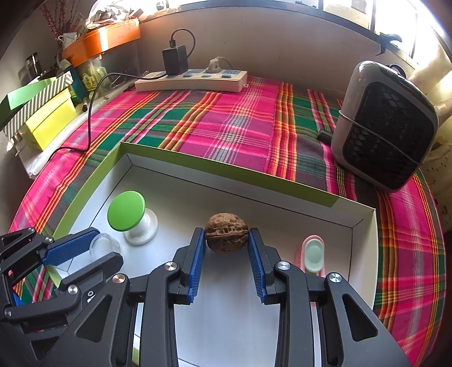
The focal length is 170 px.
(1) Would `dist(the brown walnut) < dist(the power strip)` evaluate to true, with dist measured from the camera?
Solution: yes
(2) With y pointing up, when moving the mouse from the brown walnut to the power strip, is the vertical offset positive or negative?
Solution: positive
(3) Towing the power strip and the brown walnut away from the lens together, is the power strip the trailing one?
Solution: no
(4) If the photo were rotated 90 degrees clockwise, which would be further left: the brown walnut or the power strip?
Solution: the brown walnut
